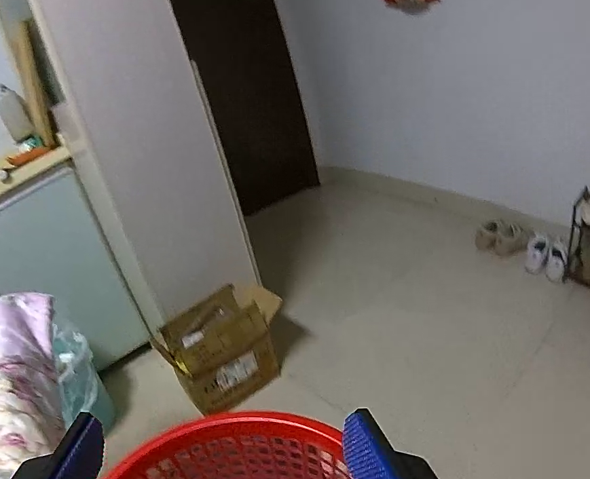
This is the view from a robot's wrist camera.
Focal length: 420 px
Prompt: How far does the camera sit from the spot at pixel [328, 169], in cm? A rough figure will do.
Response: 247 cm

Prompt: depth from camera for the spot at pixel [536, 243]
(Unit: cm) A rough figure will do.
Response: 141 cm

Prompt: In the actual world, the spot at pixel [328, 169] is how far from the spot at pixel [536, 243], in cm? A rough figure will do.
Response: 133 cm

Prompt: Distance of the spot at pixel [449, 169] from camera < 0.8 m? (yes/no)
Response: No

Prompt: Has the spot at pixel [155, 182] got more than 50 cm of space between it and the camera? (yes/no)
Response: Yes

